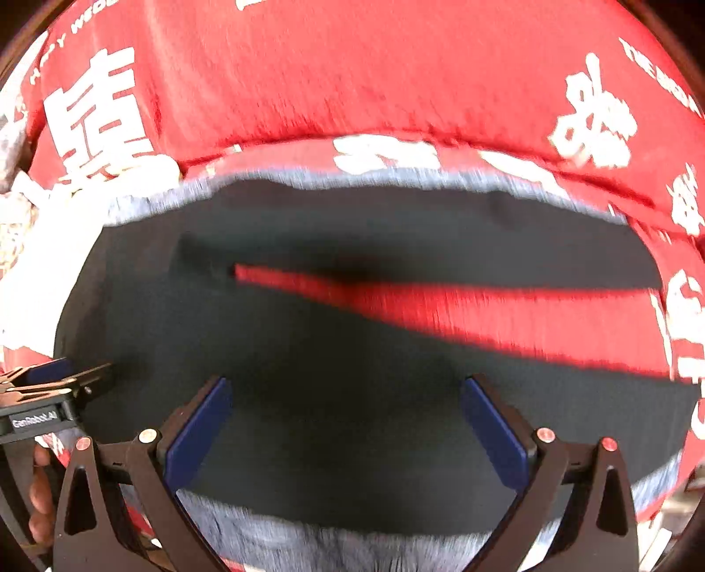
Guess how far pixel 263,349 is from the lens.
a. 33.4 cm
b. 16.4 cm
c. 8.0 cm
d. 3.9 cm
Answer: b
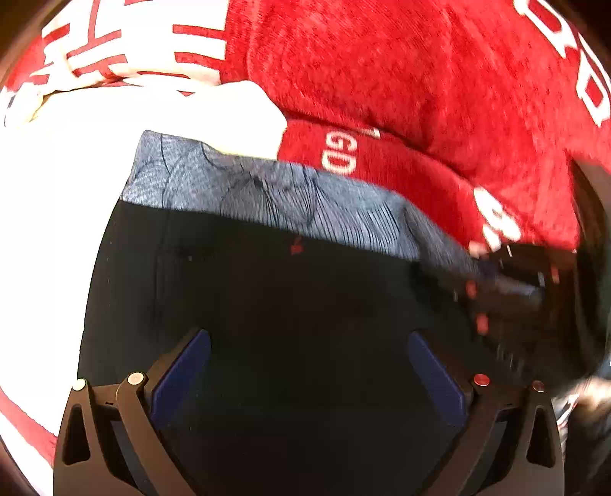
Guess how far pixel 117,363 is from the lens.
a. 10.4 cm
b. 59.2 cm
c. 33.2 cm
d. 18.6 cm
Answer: a
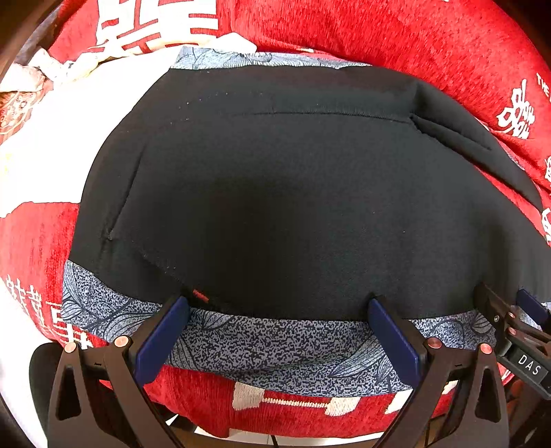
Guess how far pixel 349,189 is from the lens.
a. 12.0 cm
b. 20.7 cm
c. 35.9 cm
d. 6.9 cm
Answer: a
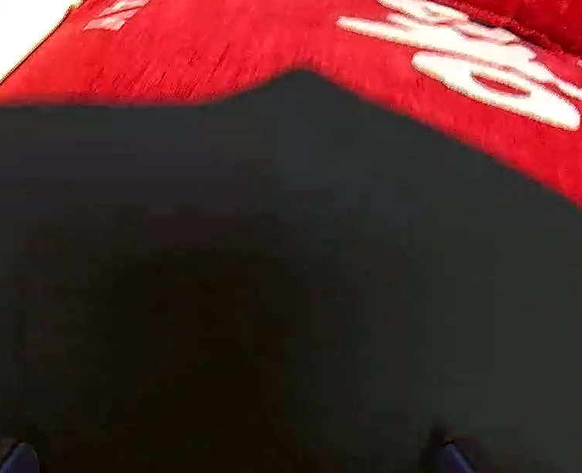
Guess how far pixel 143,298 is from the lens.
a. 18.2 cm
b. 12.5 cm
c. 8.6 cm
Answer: b
